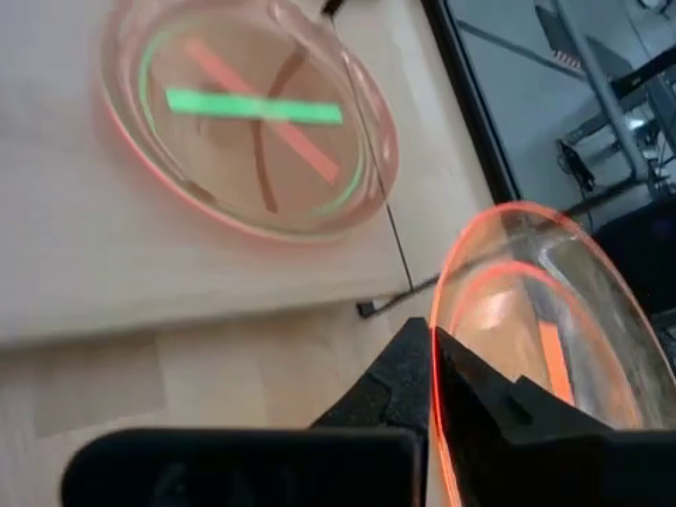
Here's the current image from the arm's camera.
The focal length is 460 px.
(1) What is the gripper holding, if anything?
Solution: A clear dish with an orange rim
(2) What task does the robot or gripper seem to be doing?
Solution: It seems to be moving a clear, orange-rimmed dish to or from a table.
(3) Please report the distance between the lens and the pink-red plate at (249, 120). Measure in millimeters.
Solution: 239
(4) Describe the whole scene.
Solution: A black gripper holds a clear, orange-rimmed dish beside a light-coloured table. On the table is a pinkish see-through dish with crossed green and red strips, and a thin dark cable runs nearby. Metal framework and other dark equipment can be seen in the background, along with a pale wood-look surface below the table.
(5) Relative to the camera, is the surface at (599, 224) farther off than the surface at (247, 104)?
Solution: Yes.
